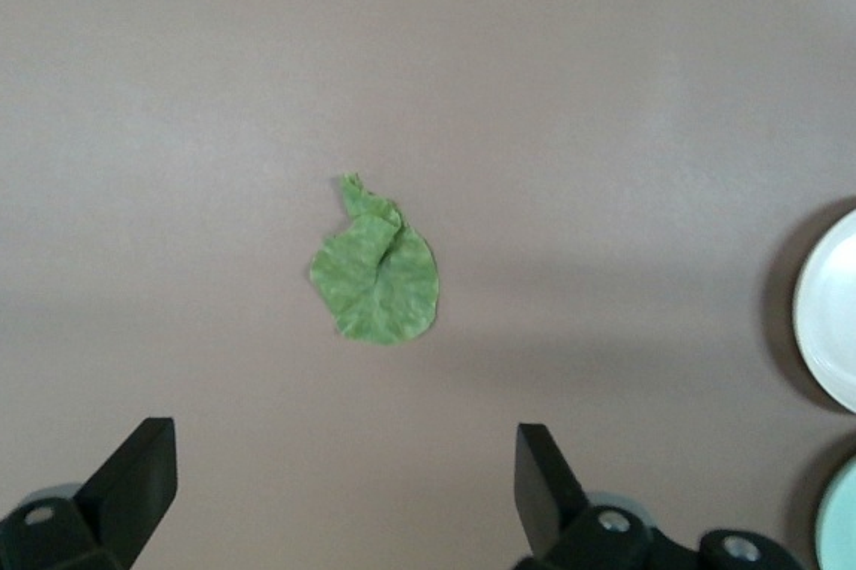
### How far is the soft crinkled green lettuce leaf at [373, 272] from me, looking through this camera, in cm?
In camera coordinates, the soft crinkled green lettuce leaf at [373, 272] has a depth of 50.3 centimeters.

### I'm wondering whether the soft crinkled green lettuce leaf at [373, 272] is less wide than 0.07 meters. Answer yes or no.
No

